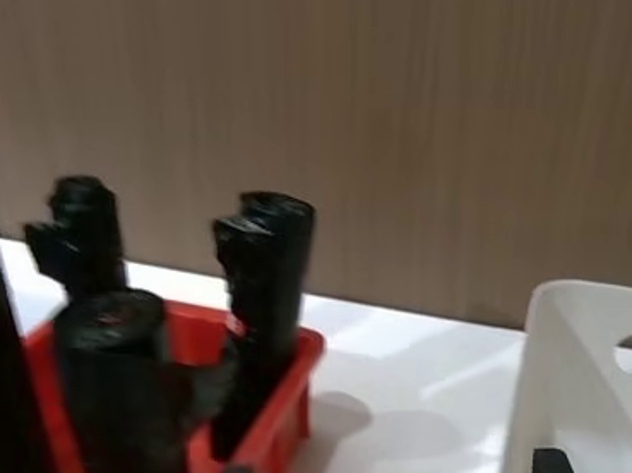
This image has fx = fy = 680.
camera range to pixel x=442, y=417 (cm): 46.8
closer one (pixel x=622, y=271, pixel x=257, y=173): pixel x=622, y=271
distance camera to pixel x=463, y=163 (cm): 52.7
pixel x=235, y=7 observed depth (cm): 54.2
